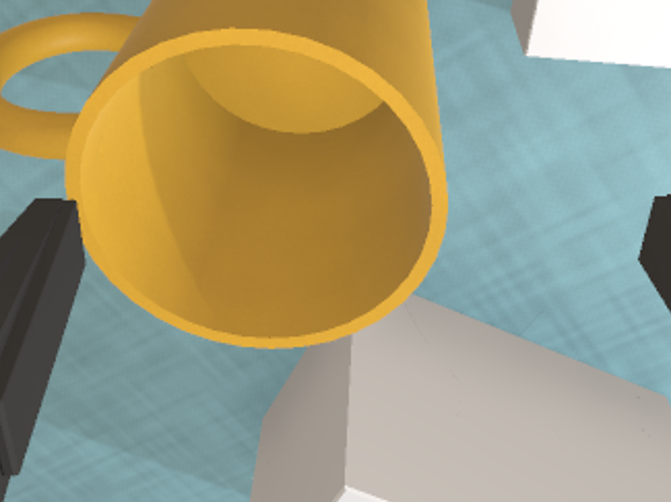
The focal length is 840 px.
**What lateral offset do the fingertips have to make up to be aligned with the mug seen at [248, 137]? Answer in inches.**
left by 0.7 inches

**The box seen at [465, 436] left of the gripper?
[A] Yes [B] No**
[B]

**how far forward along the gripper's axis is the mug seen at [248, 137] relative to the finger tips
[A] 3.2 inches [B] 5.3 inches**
[B]

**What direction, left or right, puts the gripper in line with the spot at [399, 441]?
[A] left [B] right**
[B]

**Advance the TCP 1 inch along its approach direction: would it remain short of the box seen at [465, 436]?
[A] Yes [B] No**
[A]

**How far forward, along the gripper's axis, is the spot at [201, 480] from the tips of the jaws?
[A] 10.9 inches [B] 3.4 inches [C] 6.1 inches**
[C]

